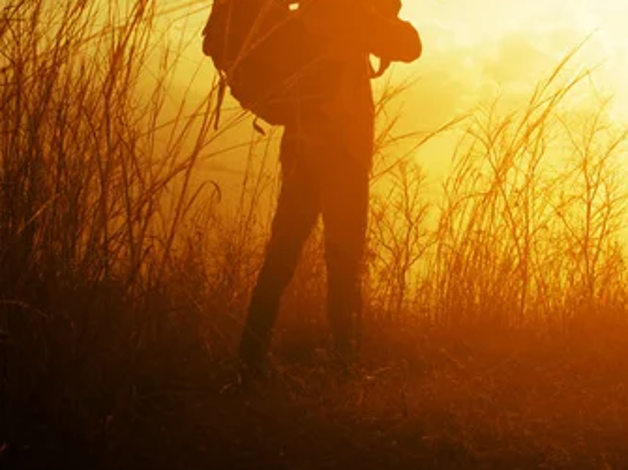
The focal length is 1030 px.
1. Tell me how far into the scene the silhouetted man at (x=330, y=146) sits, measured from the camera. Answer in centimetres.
413.1
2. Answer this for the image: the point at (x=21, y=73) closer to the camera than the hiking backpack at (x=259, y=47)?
Yep.
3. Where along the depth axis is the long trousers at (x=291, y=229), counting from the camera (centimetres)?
407.9
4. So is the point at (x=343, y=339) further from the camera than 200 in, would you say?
Nope.
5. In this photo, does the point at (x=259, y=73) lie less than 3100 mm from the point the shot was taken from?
Nope.
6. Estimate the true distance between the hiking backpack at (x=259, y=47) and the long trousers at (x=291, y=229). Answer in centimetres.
74.5
